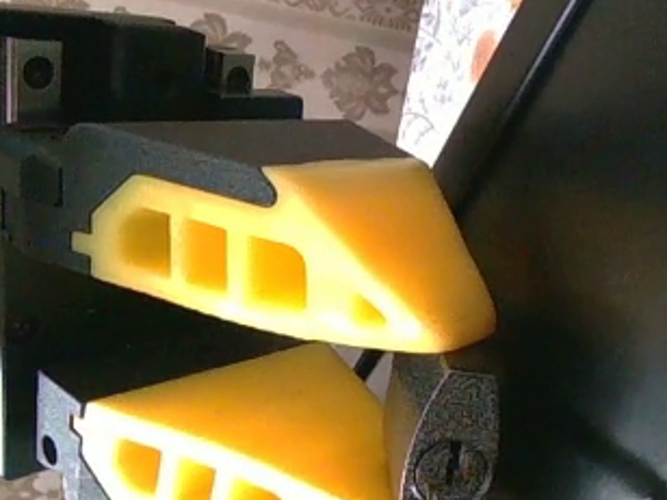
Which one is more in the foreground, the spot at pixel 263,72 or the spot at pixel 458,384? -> spot at pixel 458,384
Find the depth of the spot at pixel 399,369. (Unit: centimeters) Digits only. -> 13.4
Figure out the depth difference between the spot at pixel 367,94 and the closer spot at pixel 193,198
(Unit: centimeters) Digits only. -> 66.4
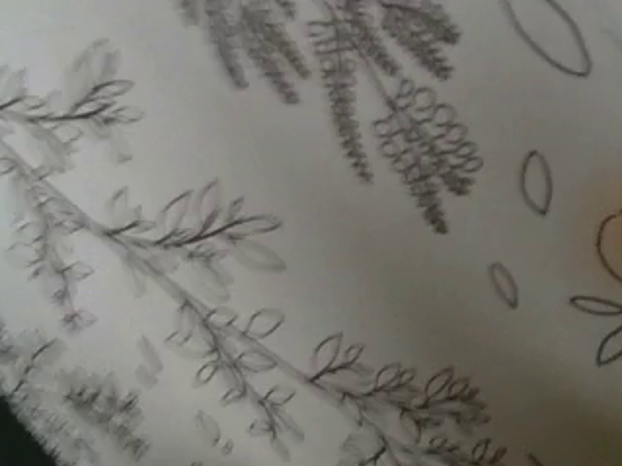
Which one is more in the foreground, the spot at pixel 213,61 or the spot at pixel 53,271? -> spot at pixel 213,61
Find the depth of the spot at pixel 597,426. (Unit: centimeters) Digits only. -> 8.1
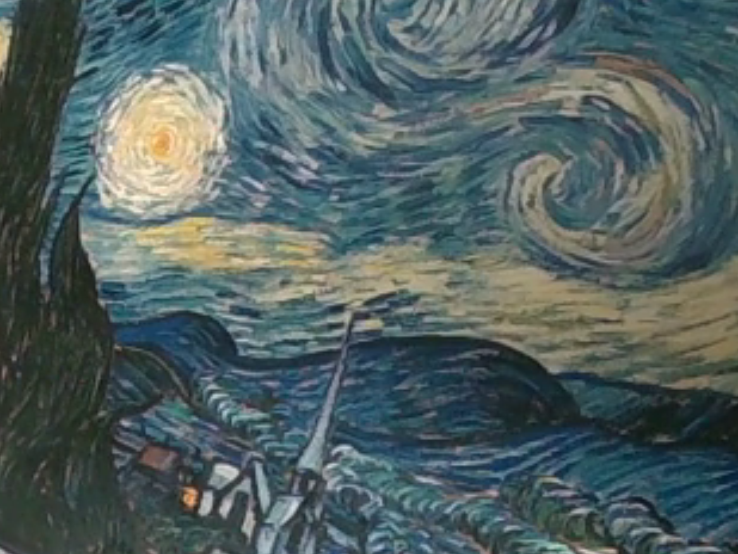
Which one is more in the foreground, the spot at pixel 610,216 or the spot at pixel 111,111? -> spot at pixel 610,216
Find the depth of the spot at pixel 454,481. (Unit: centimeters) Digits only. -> 15.4
